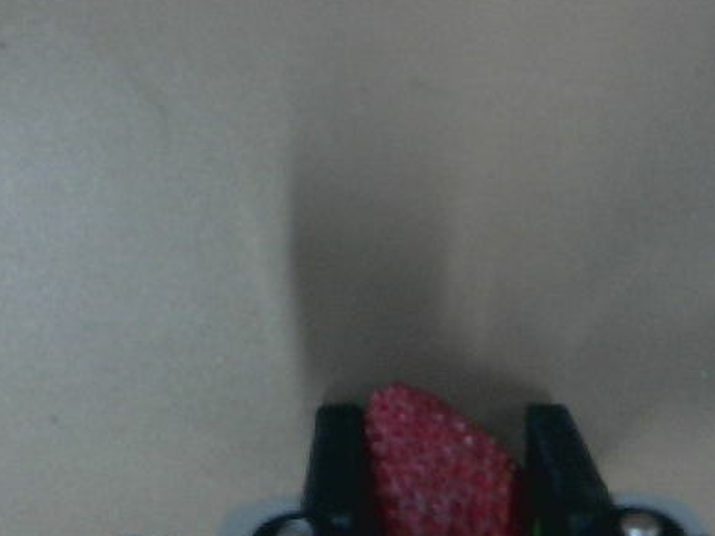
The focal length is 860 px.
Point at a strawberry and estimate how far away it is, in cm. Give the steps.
Position in the image: (445, 479)
Endpoints: (375, 488), (521, 486)
Apparent size = sqrt((521 - 375)^2 + (488 - 486)^2) = 146 px
Actual size ≈ 2.2 cm
Distance from the camera = focal length * actual size / apparent size = 860 * 2.2 / 146 = 13.0 cm
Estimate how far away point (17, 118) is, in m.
0.135
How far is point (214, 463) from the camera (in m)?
0.153
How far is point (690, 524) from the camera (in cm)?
15.8
